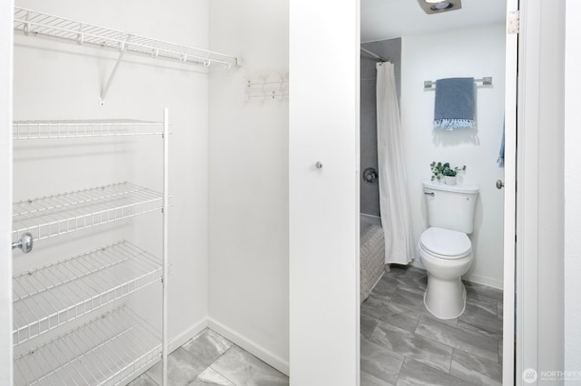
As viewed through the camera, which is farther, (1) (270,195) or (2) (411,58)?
(2) (411,58)

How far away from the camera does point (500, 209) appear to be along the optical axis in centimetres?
251

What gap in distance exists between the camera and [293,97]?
4.80 feet

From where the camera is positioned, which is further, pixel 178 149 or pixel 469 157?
pixel 469 157

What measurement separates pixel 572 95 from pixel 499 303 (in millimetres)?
1993

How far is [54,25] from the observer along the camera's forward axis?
1.36m

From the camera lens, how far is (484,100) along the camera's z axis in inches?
97.6

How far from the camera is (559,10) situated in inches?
38.7

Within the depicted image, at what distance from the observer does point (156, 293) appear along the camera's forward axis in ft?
6.23

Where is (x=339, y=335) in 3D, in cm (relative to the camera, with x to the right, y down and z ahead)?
(22, 63, 139)

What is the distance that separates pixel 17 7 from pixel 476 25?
2.83 metres

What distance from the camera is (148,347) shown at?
5.93 feet

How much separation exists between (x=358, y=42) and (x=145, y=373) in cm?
209

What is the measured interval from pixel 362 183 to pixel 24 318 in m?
2.30

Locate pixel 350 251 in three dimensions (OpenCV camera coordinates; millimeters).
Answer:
(262, 255, 1361)

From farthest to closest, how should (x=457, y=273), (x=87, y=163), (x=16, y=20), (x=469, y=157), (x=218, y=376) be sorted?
(x=469, y=157) > (x=457, y=273) > (x=218, y=376) > (x=87, y=163) > (x=16, y=20)

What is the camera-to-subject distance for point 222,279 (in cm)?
214

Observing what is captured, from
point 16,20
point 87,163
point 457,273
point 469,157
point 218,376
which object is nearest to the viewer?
point 16,20

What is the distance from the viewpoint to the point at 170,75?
185 cm

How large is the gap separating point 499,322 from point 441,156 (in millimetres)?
1339

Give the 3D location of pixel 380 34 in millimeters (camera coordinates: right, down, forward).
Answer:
(749, -1312, 2568)

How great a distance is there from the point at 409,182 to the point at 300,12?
6.28 feet

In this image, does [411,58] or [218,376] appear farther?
[411,58]
